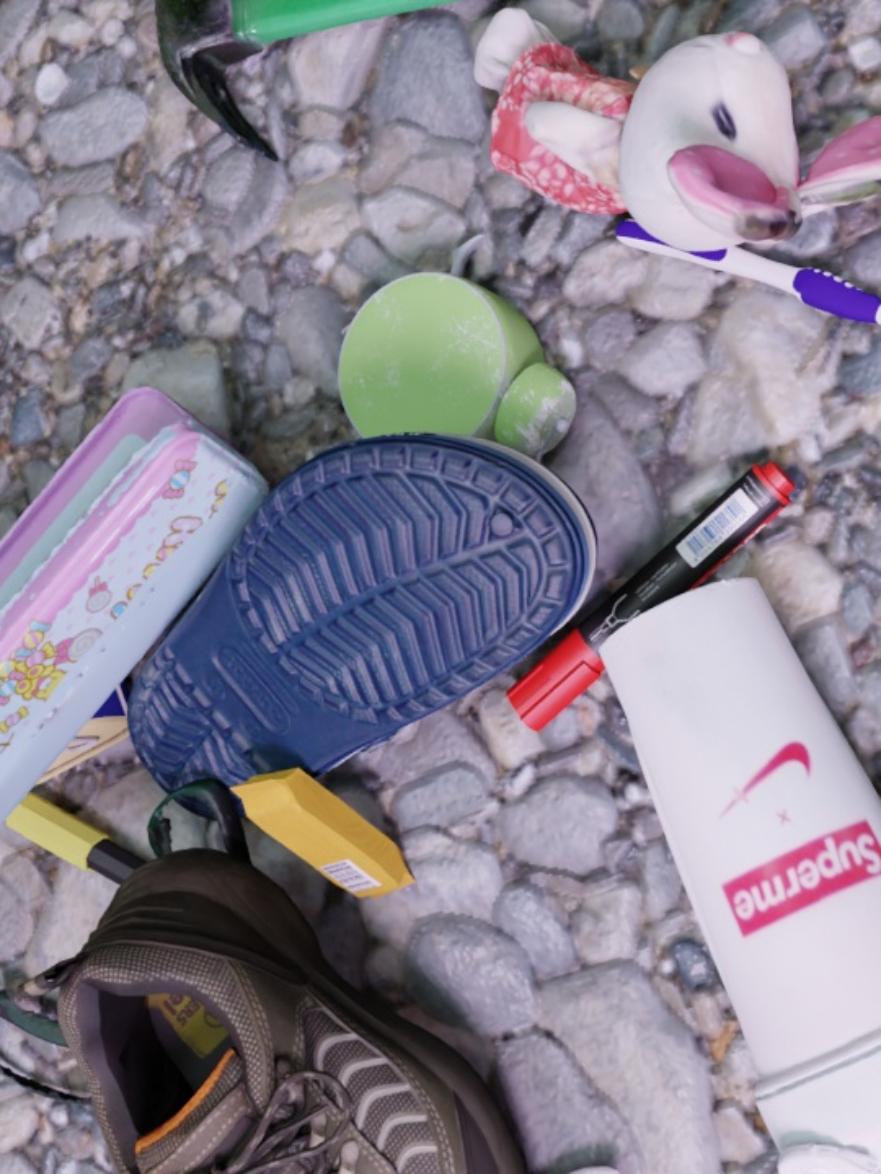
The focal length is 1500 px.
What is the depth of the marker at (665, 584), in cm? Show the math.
Edge pixels: (516, 715), (788, 470)
Real size parallel to the image plane ≈ 14.7 cm
Size in the image = √((788 - 516)² + (715 - 470)²) = 366 px
Depth = focal length · real size / size in the image = 1500 · 14.7 / 366 = 60.2 cm
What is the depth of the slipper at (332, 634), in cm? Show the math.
Edge pixels: (131, 744), (575, 495)
Real size parallel to the image plane ≈ 20.8 cm
Size in the image = √((575 - 131)² + (744 - 495)²) = 509 px
Depth = focal length · real size / size in the image = 1500 · 20.8 / 509 = 61.3 cm
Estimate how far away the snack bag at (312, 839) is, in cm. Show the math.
Edge pixels: (251, 778), (400, 889)
Real size parallel to the image plane ≈ 7.6 cm
Size in the image = √((400 - 251)² + (889 - 778)²) = 186 px
Depth = focal length · real size / size in the image = 1500 · 7.6 / 186 = 61.3 cm
